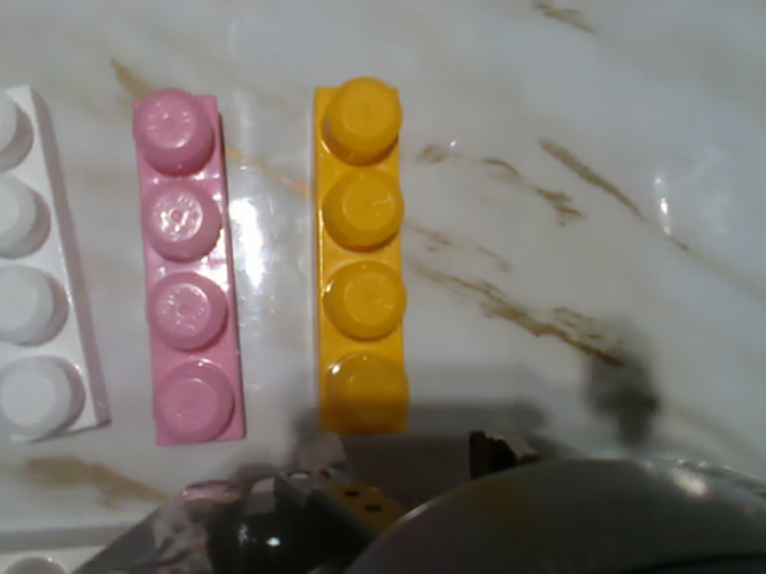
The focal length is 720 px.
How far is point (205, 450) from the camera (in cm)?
27.8
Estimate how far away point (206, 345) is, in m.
0.251
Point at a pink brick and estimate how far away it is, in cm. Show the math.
Position in the image: (177, 121)
Endpoints: (175, 89), (200, 442)
Apparent size = √((200 − 175)² + (442 − 89)²) = 354 px
Real size ≈ 12.0 cm
Depth = focal length × real size ÷ apparent size = 720 × 12.0 ÷ 354 = 24.4 cm
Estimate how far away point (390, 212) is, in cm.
24.7
